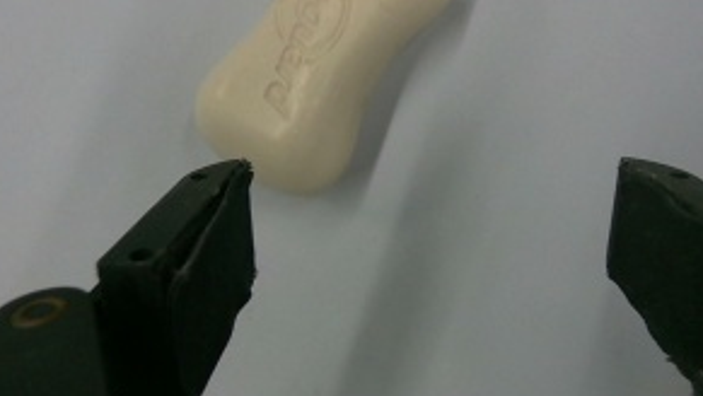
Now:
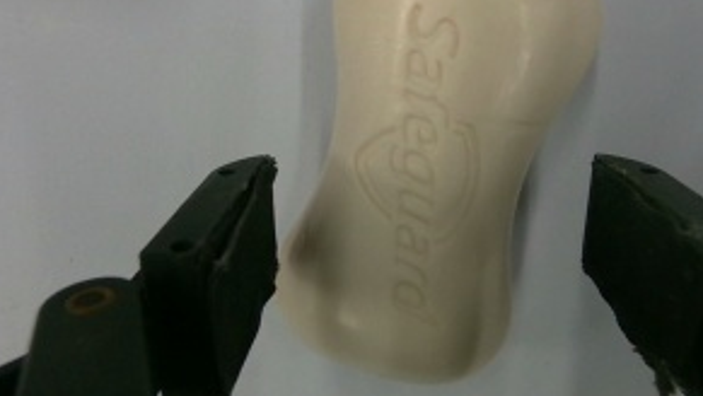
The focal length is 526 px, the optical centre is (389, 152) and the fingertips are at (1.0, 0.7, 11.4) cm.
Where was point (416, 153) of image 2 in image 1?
[313, 4]
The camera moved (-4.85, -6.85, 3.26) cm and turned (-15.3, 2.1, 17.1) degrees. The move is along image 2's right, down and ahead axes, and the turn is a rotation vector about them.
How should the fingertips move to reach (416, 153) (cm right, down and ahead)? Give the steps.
Match in image 1: (313, 4)
Lens distortion: small
Corrected for the turn = (313, 4) rotated by (15.3, -2.1, -17.1) degrees = (216, -126)
Disparity in y = -126 - 153 = -279 px
Pixels from centre = -126 - 152 = -278 px
Depth = (focal length * move down - pixels from centre * move ahead) / disparity = (526 * (-6.85) - (-278) * 3.26) / (-279) = (-3603.1 - (-906.28)) / (-279) = -2696.82 / (-279) = 9.7 cm
Right of the camera = (x - centre x) * depth / focal length = (416 - 389) * 9.7 / 526 = 0.5 cm
Down from the camera = (y - centre y) * depth / focal length = (153 - 152) * 9.7 / 526 = 0.0 cm
From the fingertips = (right, down, depth) - fingertips = (0.5, 0.0, 9.7) - (1.0, 0.7, 11.4) = (-0.5, -0.7, -1.7) cm
Is that point where the fingertips would close? maybe
